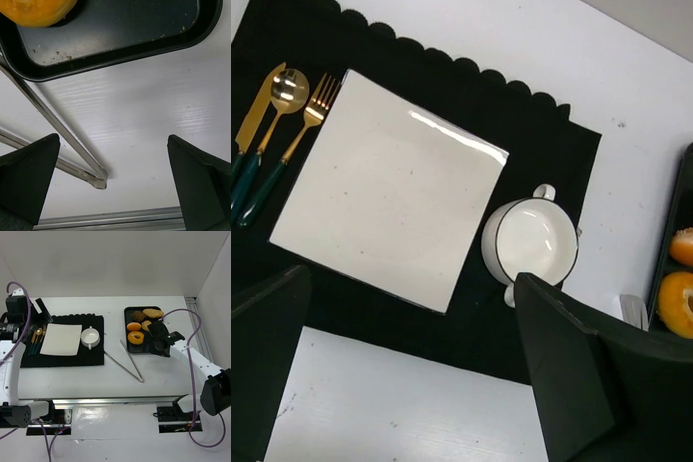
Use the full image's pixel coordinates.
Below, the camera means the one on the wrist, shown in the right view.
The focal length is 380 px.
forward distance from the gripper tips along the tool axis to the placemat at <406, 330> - 10.9 cm
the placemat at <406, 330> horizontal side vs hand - left
